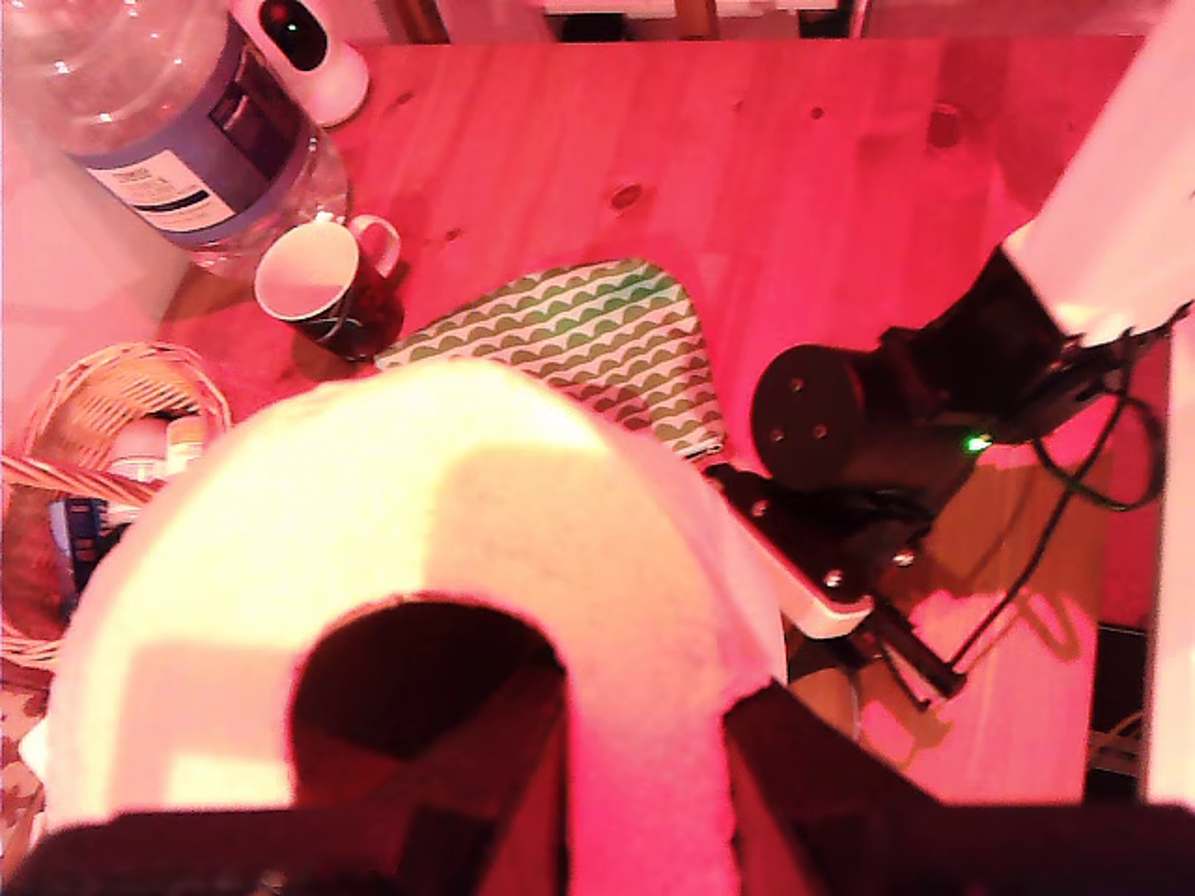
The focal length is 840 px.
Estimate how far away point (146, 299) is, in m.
0.72
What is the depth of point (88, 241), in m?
0.66
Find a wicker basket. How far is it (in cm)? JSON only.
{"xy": [131, 381], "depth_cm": 58.5}
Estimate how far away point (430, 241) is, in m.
0.69
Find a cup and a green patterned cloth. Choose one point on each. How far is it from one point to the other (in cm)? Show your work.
Cup: at (318, 284), depth ≈ 61.7 cm
Green patterned cloth: at (607, 335), depth ≈ 58.3 cm
Gap across the image ≈ 21.5 cm
Depth gap = 61.7 − 58.3 = 3.4 cm
Total distance = √(gap across the image² + depth gap²) = √(21.5² + 3.4²) = 21.8 cm
